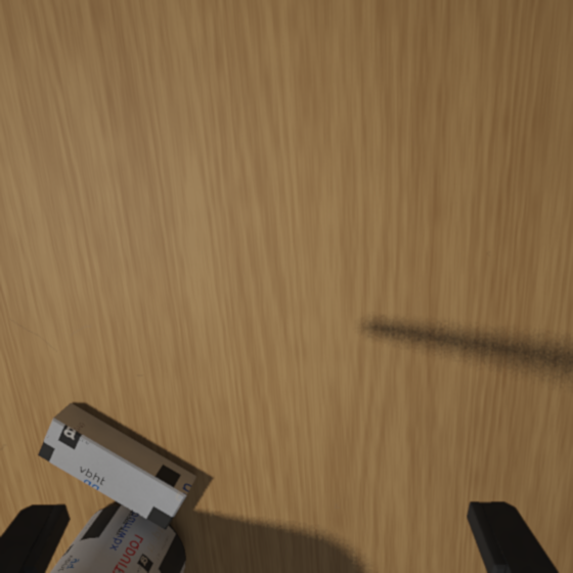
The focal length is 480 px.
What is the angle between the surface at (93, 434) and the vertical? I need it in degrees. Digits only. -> 1
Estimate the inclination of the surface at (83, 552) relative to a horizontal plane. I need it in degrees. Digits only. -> 90
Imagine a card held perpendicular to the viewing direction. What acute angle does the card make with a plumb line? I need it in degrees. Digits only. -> 70
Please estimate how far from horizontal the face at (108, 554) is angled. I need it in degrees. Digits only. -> 90
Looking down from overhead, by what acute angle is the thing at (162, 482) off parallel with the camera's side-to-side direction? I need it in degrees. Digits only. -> 29
